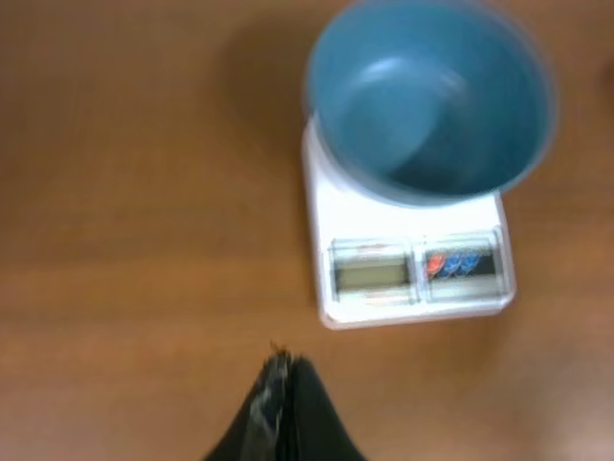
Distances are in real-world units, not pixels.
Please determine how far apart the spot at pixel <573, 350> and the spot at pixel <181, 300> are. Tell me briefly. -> Around 12.7 in, point to point.
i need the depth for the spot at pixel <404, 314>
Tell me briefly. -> The camera is 12.8 in from the spot at pixel <404, 314>.
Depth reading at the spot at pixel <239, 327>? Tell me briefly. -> Estimated at 12.7 in.
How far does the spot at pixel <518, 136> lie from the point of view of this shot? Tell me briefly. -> I'd estimate 12.1 in.
